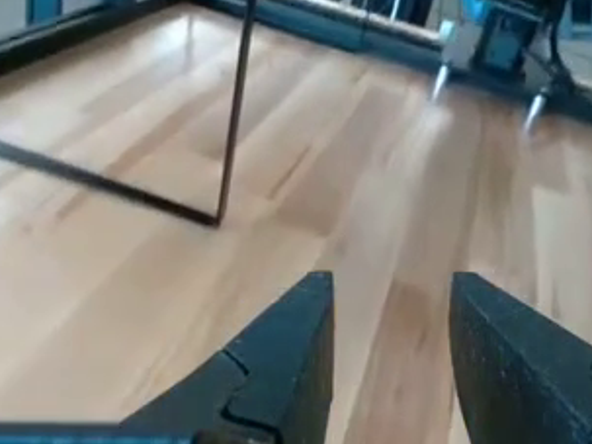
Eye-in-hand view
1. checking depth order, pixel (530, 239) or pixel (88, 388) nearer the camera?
pixel (88, 388)
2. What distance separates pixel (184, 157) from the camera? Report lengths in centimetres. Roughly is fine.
44 centimetres
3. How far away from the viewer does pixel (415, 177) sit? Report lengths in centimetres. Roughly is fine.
48 centimetres
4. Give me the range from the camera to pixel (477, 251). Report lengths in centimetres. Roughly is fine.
41 centimetres
